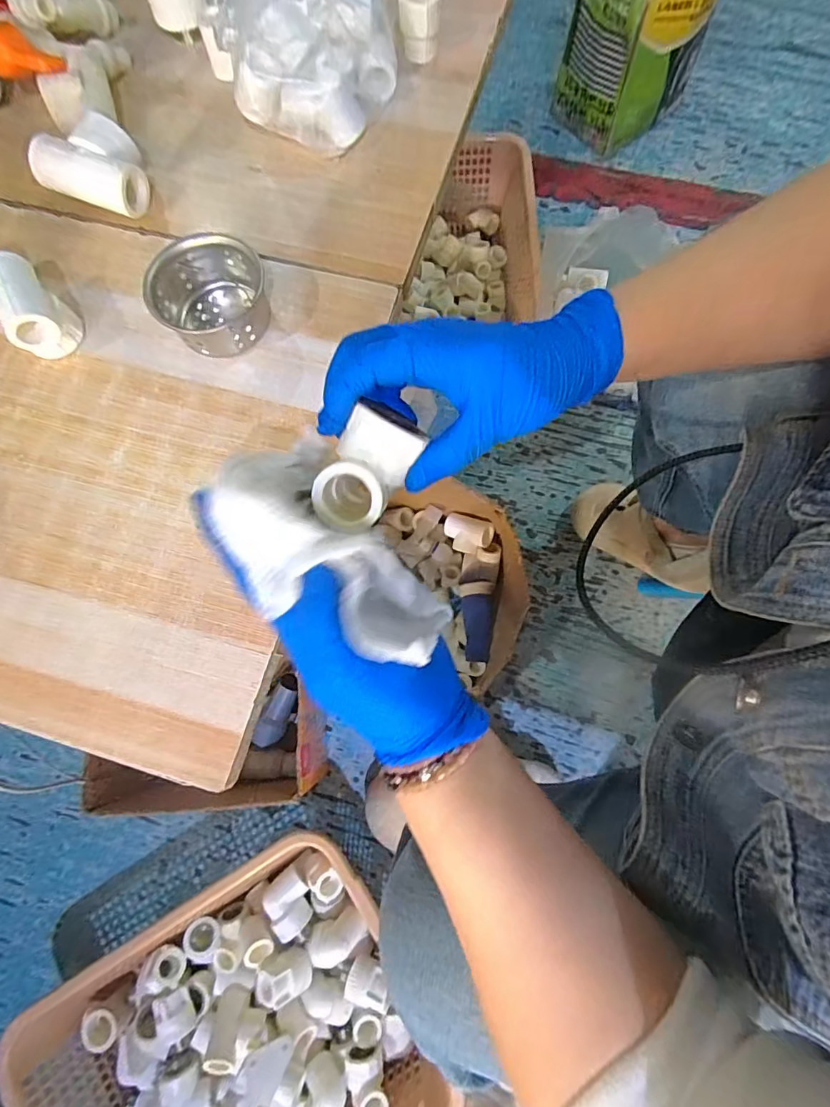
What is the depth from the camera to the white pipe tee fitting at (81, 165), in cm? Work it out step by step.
Opposite edges: (28, 165), (143, 165)
Physical size across the view ≈ 8.3 cm
Size in the image = 143 - 28 = 115 px
Focal length ≈ 500 px
Distance = focal length * physical size / size in the image = 500 * 8.3 / 115 = 36.1 cm
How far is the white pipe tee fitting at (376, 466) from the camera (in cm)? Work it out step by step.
Opposite edges: (396, 412), (332, 528)
Physical size across the view ≈ 6.5 cm
Size in the image = sqrt((396 - 332)^2 + (528 - 412)^2) = 132 px
Distance = focal length * physical size / size in the image = 500 * 6.5 / 132 = 24.6 cm
